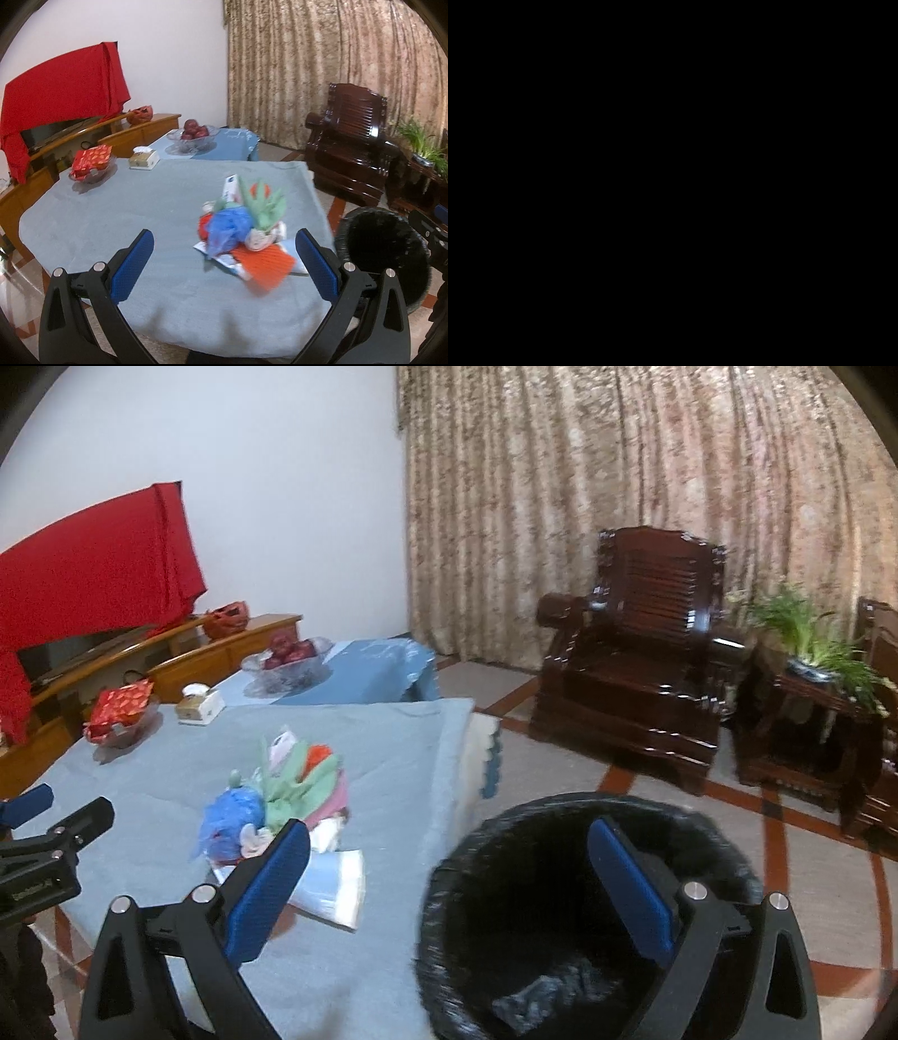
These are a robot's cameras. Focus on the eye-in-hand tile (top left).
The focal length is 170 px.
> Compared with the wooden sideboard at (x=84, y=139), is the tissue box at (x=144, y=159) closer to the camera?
yes
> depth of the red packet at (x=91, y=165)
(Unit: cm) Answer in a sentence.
The depth of the red packet at (x=91, y=165) is 55.0 centimetres.
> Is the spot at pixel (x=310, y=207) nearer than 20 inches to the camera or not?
yes
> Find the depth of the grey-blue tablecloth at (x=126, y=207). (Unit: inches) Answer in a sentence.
Seen from the camera, the grey-blue tablecloth at (x=126, y=207) lies at a depth of 18.1 inches.
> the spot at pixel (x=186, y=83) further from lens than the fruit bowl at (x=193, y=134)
yes
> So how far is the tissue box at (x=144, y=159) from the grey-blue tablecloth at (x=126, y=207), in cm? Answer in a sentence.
The tissue box at (x=144, y=159) and the grey-blue tablecloth at (x=126, y=207) are 25.7 centimetres apart.
